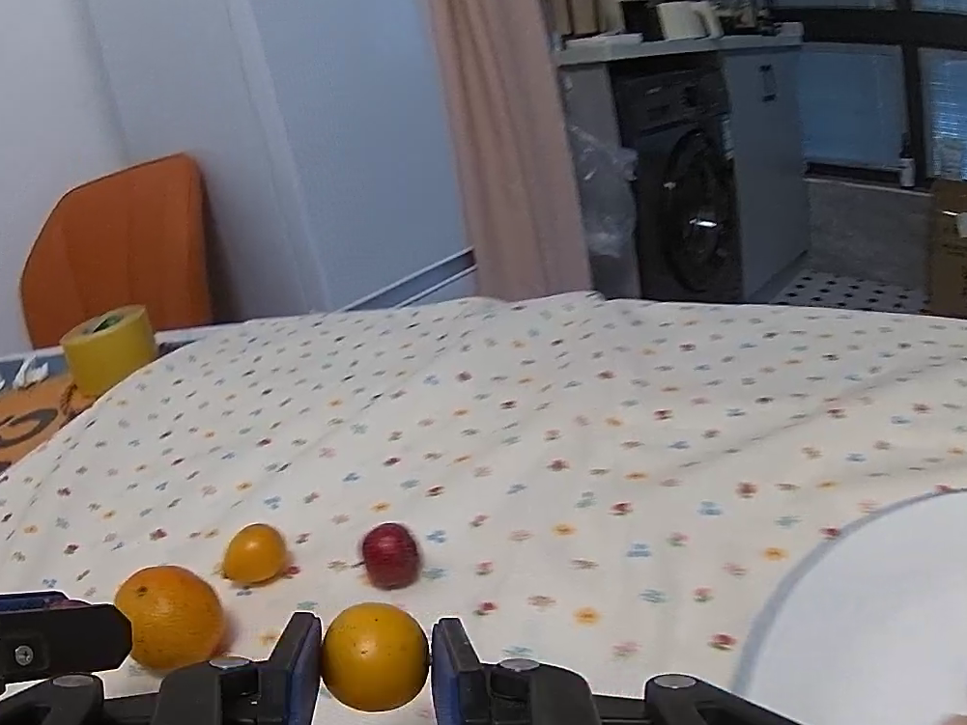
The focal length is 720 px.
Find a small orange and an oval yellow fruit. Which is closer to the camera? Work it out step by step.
Small orange: pixel (375, 657), depth ≈ 12.9 cm
Oval yellow fruit: pixel (256, 551), depth ≈ 29.6 cm
Comparison: 12.9 < 29.6
Closer: small orange
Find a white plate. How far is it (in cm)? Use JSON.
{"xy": [872, 575], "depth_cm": 17.9}
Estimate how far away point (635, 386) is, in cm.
37.6
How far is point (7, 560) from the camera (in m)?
0.34
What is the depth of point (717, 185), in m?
1.72
